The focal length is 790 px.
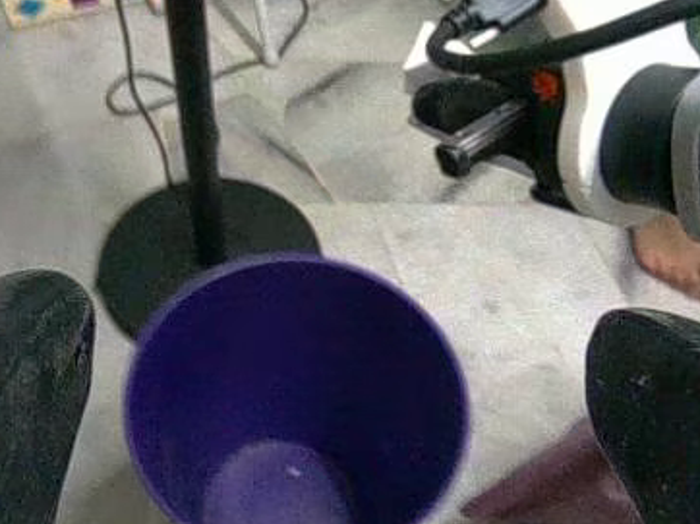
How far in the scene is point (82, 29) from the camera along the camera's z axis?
47.28 inches

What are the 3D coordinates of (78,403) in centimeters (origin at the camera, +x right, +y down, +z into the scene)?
(-3.4, 1.8, 9.7)

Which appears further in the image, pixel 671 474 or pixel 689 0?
pixel 689 0

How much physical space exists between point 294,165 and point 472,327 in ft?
1.090

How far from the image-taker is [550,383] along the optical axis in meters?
0.957

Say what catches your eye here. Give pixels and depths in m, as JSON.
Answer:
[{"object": "bin", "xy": [296, 414], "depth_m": 0.830}]

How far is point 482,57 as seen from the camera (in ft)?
0.794

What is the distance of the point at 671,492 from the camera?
0.085 meters

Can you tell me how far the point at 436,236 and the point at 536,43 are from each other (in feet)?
2.654

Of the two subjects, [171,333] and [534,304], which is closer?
[171,333]

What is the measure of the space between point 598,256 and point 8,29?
931mm

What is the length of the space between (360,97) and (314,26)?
171 mm

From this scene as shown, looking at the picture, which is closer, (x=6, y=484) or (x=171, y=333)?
(x=6, y=484)

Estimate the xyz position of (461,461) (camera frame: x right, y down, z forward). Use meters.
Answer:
(0.084, 0.153, 0.610)

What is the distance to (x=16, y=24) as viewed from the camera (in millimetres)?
1194

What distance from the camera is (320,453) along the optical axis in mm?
851

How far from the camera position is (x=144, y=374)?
620 millimetres

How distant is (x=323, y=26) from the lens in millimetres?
1266
